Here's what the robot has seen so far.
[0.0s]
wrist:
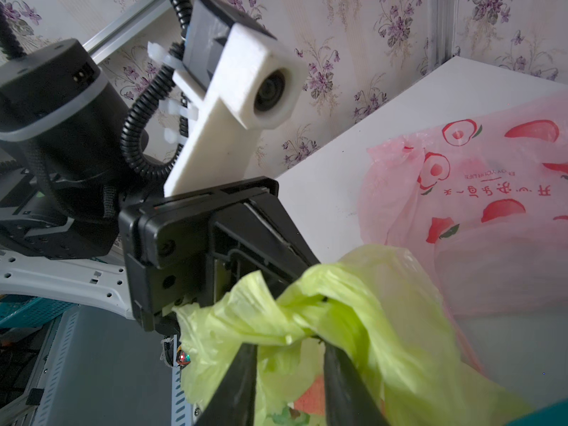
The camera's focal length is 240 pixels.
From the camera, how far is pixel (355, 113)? Pixel (355, 113) sits about 66 centimetres away.
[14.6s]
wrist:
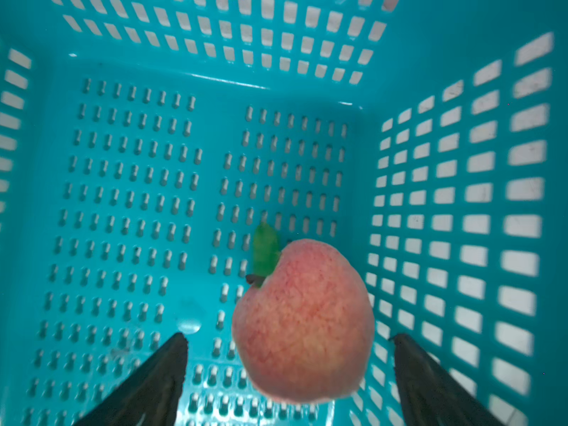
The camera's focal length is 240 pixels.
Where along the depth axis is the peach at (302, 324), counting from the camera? I'd say 9 centimetres.
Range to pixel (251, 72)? Estimated at 15 centimetres.
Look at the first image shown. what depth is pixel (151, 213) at That's 10 centimetres.
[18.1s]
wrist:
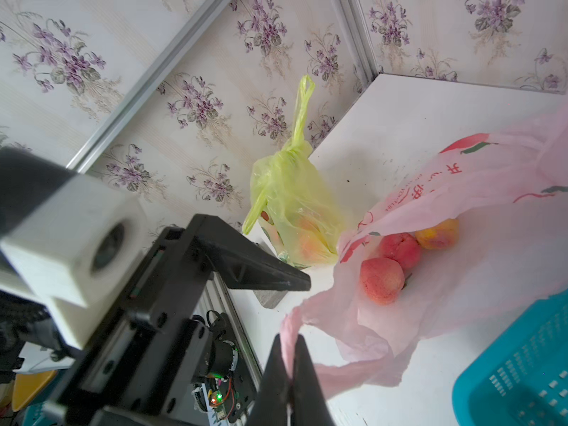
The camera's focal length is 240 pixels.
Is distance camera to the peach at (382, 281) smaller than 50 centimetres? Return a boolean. true
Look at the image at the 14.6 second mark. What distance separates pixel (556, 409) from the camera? 6 centimetres.
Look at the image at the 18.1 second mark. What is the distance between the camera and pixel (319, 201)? About 46 centimetres from the camera.
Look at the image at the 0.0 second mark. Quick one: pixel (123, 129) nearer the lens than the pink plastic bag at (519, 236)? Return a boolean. true
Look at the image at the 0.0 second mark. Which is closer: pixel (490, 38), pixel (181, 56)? The closer one is pixel (181, 56).
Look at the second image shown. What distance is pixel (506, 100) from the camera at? Roughly 8 centimetres from the viewpoint.
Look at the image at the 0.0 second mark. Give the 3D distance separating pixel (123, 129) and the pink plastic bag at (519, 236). My estimate is 45 centimetres.
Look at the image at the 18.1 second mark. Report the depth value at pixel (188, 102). Maybe 55 centimetres.
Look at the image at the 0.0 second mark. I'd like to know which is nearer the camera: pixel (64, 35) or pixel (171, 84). Pixel (171, 84) is nearer.
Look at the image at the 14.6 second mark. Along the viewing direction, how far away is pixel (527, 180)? Somewhere near 7 centimetres.
